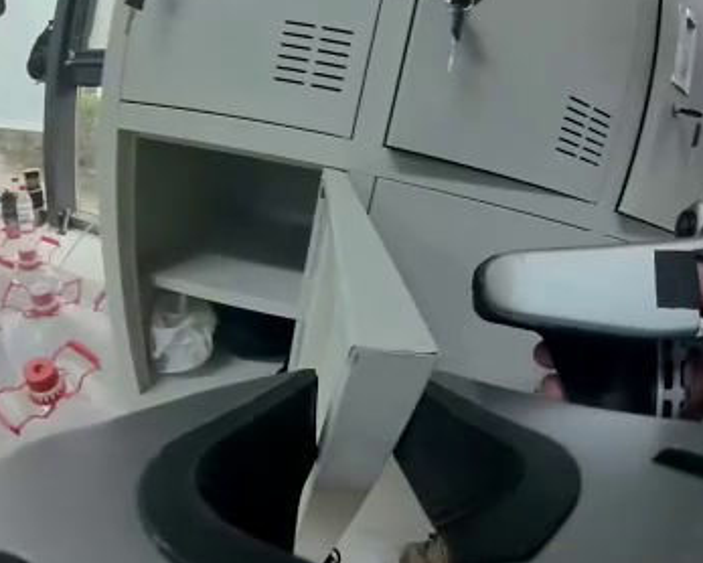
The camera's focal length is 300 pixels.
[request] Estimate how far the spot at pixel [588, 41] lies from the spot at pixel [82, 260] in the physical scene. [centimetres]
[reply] Around 142.9 cm
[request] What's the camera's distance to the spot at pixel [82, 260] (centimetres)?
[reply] Around 90.9 cm
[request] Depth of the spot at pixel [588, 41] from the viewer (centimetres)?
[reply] Around 20.8 cm
